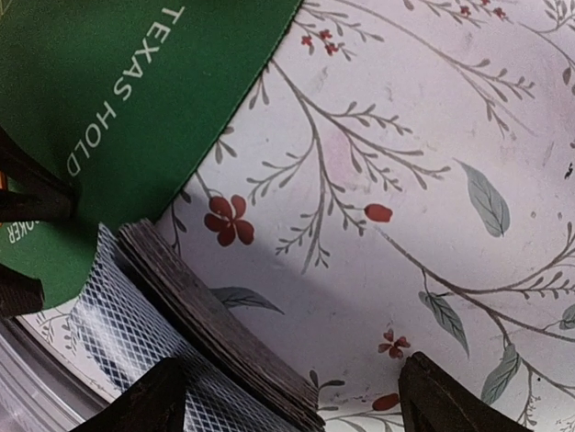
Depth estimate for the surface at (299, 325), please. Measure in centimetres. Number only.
10.1
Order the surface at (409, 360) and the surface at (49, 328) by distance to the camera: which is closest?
surface at (409, 360)
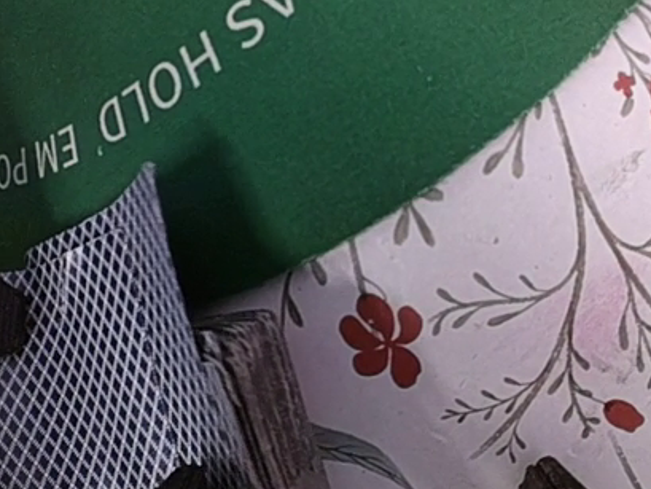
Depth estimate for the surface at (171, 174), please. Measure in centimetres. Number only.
11.6
